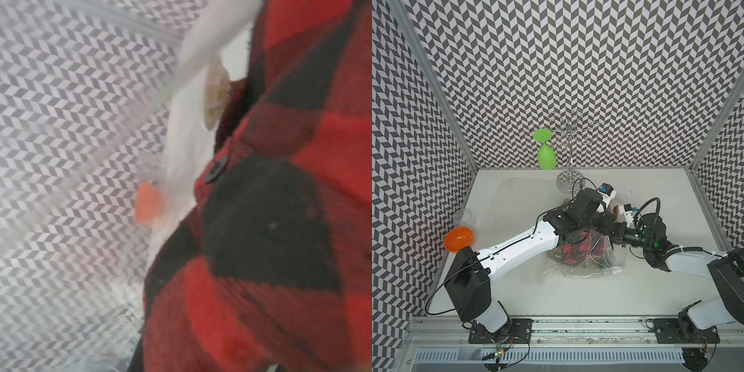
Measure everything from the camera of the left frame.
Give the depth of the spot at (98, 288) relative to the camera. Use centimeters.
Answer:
70.7 centimeters
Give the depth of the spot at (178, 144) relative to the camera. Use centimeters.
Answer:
55.4 centimeters
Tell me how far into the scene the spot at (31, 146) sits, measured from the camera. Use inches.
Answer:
22.7 inches
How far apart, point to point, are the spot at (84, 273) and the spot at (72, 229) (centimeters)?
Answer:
13.6 centimeters
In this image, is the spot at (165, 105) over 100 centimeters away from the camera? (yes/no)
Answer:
no
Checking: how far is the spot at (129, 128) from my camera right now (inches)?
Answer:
27.3 inches
